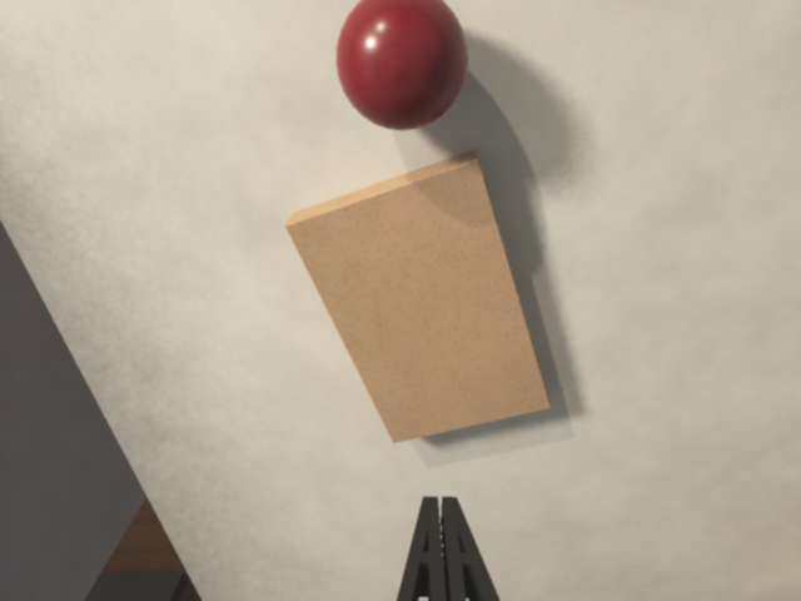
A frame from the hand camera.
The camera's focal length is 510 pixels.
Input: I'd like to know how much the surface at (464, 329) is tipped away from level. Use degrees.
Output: 0
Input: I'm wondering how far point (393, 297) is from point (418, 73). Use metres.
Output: 0.125
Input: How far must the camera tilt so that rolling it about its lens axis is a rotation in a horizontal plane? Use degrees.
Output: 30
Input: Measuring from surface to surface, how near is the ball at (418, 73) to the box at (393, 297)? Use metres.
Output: 0.025
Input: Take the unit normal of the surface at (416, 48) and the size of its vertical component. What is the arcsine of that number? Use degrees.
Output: 69
